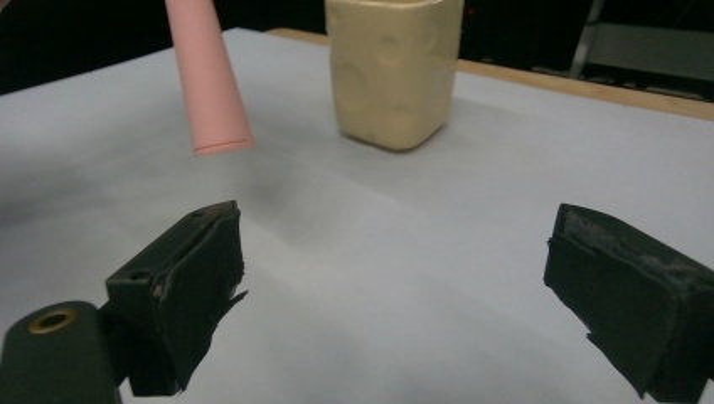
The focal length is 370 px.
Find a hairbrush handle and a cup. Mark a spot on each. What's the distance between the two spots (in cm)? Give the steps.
Hairbrush handle: at (211, 83), depth ≈ 16.8 cm
Cup: at (394, 68), depth ≈ 25.1 cm
Gap across the image ≈ 10.0 cm
Depth gap = 25.1 - 16.8 = 8.3 cm
Straight-line distance = √(gap across the image² + depth gap²) = √(10.0² + 8.3²) = 13.0 cm
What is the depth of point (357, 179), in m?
0.277
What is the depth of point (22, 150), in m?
0.337
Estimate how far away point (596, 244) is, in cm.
7.7
